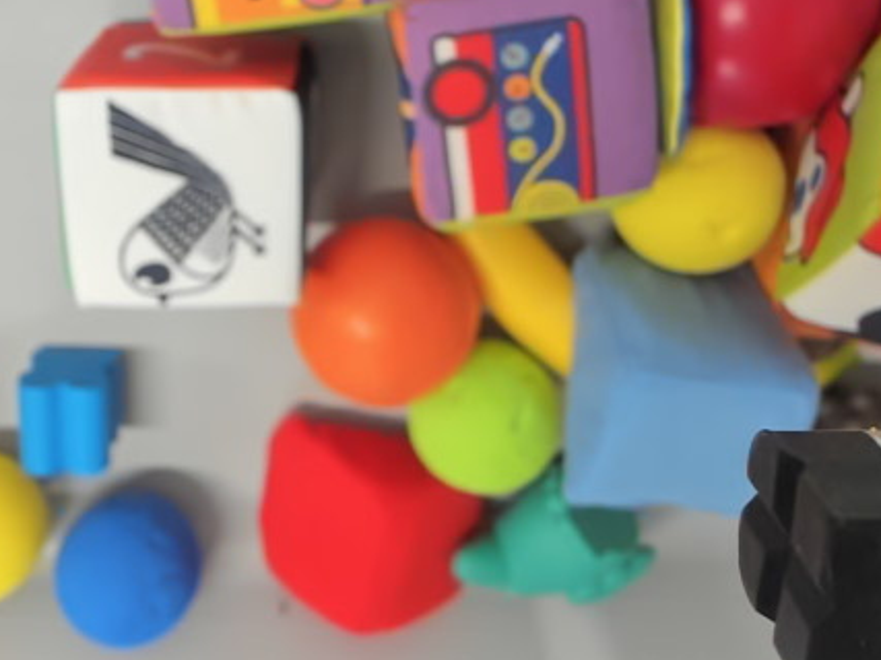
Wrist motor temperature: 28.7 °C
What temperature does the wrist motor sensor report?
28.7 °C
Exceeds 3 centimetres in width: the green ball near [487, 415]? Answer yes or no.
Yes.
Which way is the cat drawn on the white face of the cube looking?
It's a bird, not a cat.
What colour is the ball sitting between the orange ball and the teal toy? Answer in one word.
Green
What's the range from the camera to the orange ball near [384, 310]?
The image puts the orange ball near [384, 310] at a depth of 37.2 centimetres.
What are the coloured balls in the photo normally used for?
They are toys for children to roll, throw and play with.
